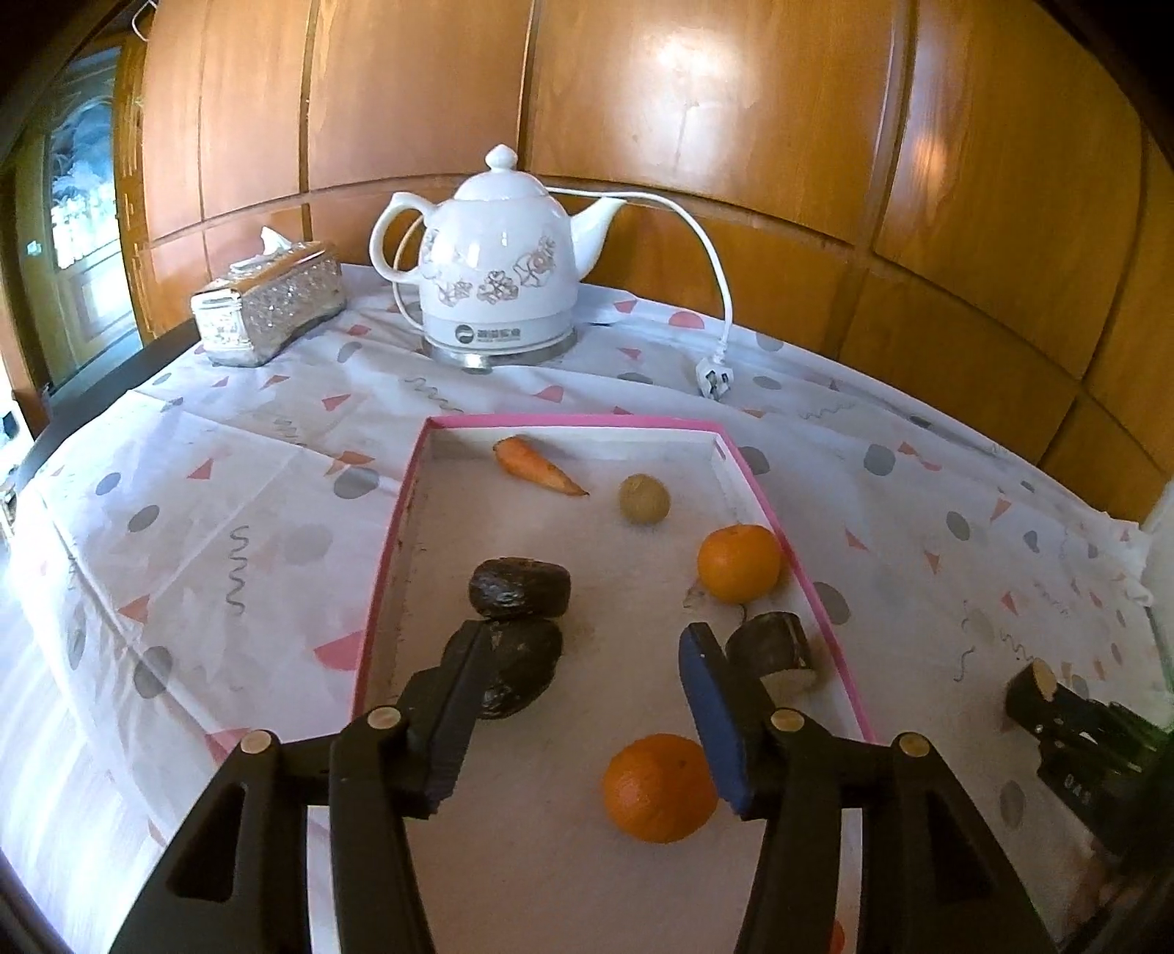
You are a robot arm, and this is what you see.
Question: Taking the glittery box seen at <250, 312> as reference, does the white teapot seen at <503, 256> lie to the right or left of it in the picture?
Answer: right

Question: Would the robot find the whole brown kiwi seen at <646, 501> too wide for its fingers, which open to 60 mm? Reply YES or NO.
Answer: NO

Question: In the photo, does the glittery box seen at <250, 312> lie right or left of the whole brown kiwi seen at <646, 501>?
Answer: left

Question: Relative to the photo, should the white teapot seen at <503, 256> be pushed down or up so it arrives at the whole brown kiwi seen at <646, 501>?
Answer: down

Question: Tell me if the glittery box seen at <250, 312> is up or down from the whole brown kiwi seen at <646, 501> in this photo.
Answer: up

